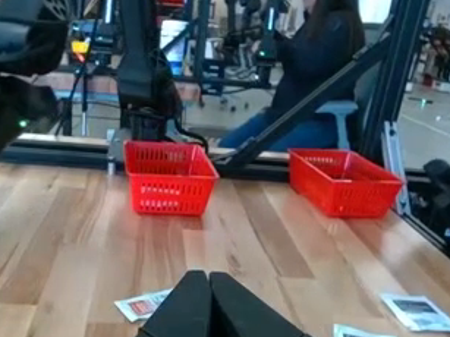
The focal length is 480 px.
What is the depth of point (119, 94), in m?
0.700
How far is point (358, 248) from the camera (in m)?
0.566
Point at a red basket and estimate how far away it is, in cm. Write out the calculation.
Position in the image: (348, 185)
Edges: (292, 183), (402, 183)
Span in the image = 402 - 292 = 110 px
True span ≈ 15.5 cm
Distance from the camera = focal length * true span / span in the image = 480 * 15.5 / 110 = 67.6 cm
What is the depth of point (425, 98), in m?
3.581
